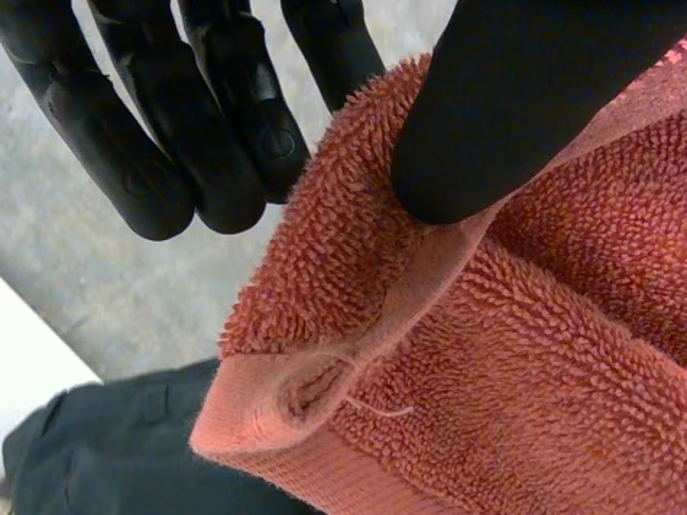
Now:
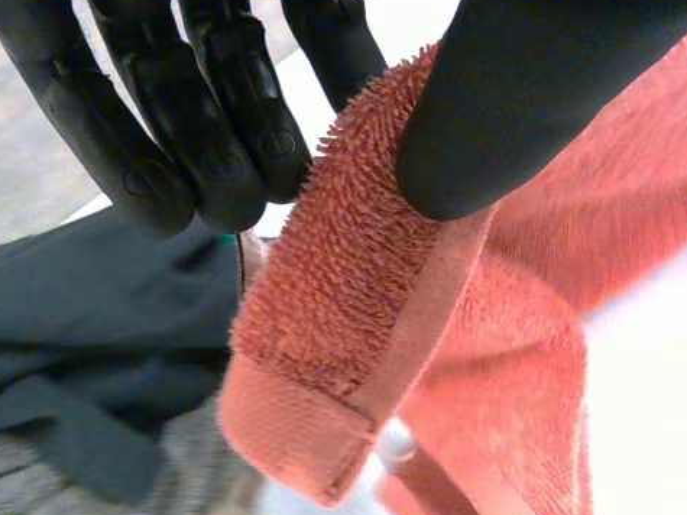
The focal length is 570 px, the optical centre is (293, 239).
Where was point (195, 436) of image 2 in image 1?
out of view
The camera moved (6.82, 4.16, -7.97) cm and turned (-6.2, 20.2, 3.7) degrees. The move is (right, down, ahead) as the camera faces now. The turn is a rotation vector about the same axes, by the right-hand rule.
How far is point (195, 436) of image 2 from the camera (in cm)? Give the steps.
Match in image 1: out of view, so can't triangulate
Depth ≈ 29.4 cm
